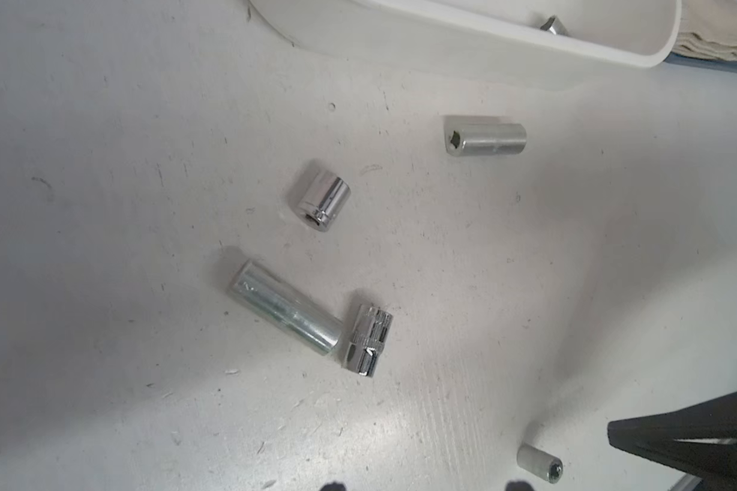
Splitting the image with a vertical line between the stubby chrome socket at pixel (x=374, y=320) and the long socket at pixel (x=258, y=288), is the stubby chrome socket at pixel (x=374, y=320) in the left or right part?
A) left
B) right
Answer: B) right
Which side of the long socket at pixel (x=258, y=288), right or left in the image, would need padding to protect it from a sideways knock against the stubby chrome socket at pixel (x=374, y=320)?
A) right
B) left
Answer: A) right
